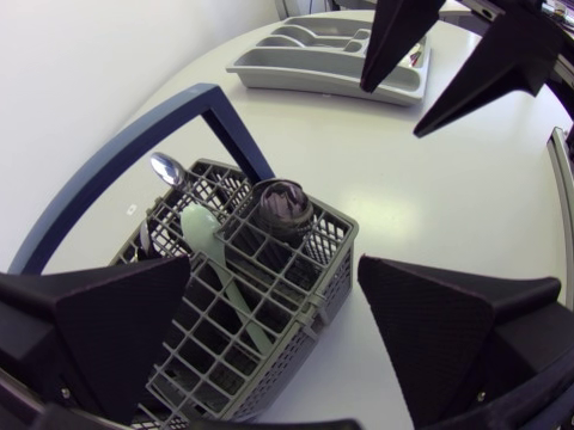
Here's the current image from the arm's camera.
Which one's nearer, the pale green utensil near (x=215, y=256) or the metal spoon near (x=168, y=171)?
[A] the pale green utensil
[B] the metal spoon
A

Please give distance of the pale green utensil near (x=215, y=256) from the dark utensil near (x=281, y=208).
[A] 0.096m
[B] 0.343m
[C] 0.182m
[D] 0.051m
D

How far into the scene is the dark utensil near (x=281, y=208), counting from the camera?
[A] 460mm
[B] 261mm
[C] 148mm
C

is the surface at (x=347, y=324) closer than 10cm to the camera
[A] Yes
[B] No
B

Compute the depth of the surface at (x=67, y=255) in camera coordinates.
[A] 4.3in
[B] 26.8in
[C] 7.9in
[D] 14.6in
D

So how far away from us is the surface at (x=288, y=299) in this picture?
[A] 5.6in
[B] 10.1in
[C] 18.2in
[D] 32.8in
A

